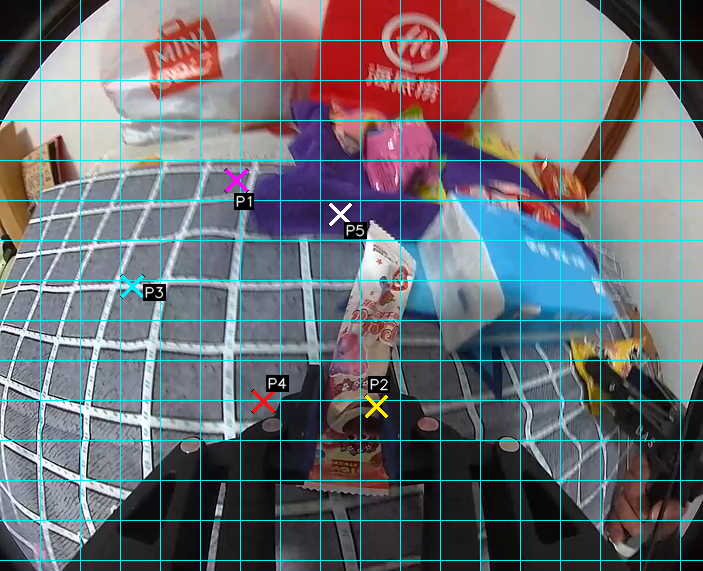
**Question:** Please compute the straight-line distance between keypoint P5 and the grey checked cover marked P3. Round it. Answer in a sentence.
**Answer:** The Euclidean distance from keypoint P5 to the grey checked cover marked P3 measures 14 cm.

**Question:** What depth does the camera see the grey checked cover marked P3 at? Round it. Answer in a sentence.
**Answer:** The distance from the camera to the grey checked cover marked P3 comes out to 13 cm.

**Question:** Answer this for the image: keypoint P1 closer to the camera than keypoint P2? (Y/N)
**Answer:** N

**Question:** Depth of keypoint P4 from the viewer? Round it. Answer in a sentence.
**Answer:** The distance from the camera to keypoint P4 is 11 cm.

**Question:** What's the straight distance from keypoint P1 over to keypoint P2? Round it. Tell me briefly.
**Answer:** Straight-line distance, keypoint P1 to keypoint P2: 20 cm.

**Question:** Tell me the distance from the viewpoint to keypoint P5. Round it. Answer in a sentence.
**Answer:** Along the camera's viewing axis, keypoint P5 is 16 cm out.

